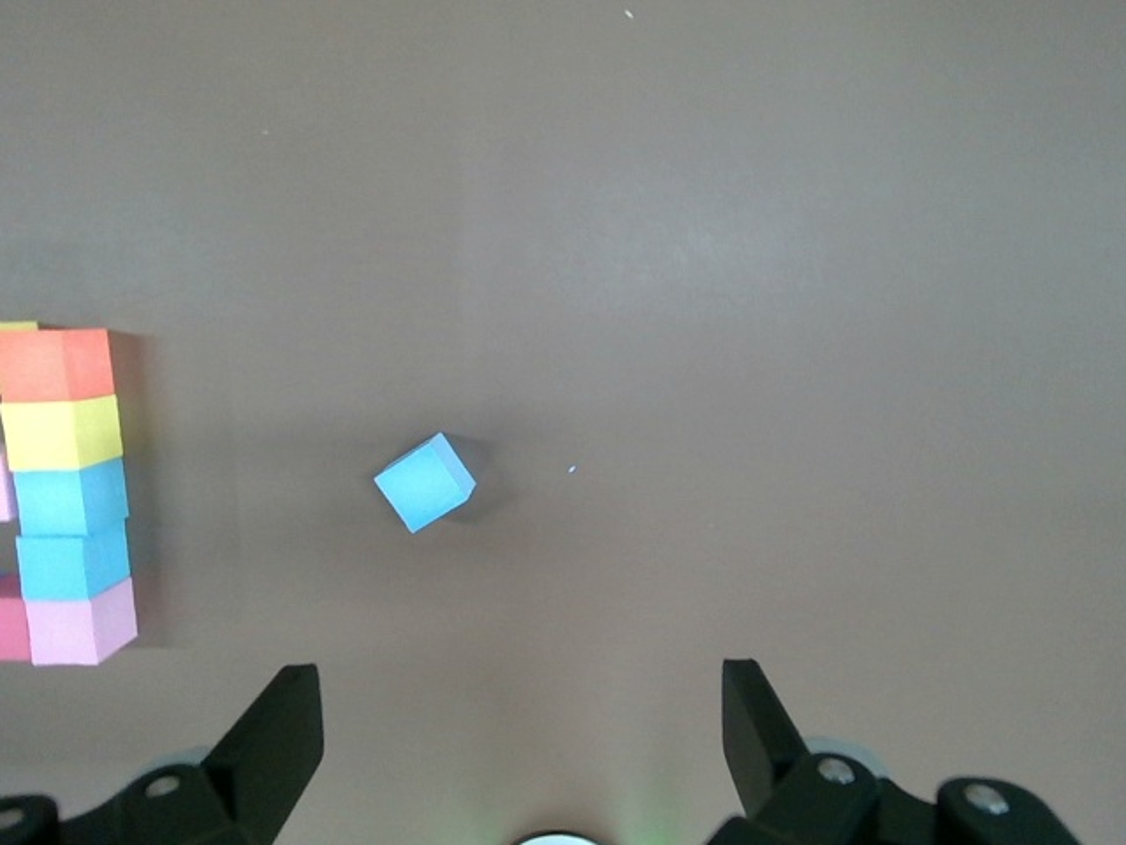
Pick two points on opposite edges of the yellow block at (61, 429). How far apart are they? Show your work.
True size ≈ 5.9 cm
Edge pixels: (59, 401), (64, 468)
Size in the image = √((64 − 59)² + (468 − 401)²) = 67 px
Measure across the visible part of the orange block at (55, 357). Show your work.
True size ≈ 6.0 cm
Edge pixels: (54, 329), (57, 400)
Size in the image = √((57 − 54)² + (400 − 329)²) = 71 px
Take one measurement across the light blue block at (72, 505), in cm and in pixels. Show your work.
True size ≈ 5.7 cm
Edge pixels: (67, 470), (76, 533)
Size in the image = √((76 − 67)² + (533 − 470)²) = 64 px
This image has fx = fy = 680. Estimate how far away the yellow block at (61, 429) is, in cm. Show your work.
Distance from the camera = focal length × true size / size in the image = 680 × 5.9 / 67 = 59.9 cm
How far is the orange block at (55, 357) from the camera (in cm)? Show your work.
Distance from the camera = focal length × true size / size in the image = 680 × 6.0 / 71 = 57.5 cm
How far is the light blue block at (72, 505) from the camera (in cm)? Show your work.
Distance from the camera = focal length × true size / size in the image = 680 × 5.7 / 64 = 60.6 cm
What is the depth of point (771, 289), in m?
0.625
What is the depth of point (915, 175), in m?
0.608
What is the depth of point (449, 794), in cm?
70.8
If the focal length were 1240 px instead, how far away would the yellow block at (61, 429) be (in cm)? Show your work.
Distance from the camera = focal length × true size / size in the image = 1240 × 5.9 / 67 = 109.2 cm
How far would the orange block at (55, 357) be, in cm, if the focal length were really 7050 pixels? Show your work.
Distance from the camera = focal length × true size / size in the image = 7050 × 6.0 / 71 = 595.8 cm
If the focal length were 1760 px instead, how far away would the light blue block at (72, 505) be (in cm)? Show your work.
Distance from the camera = focal length × true size / size in the image = 1760 × 5.7 / 64 = 156.8 cm
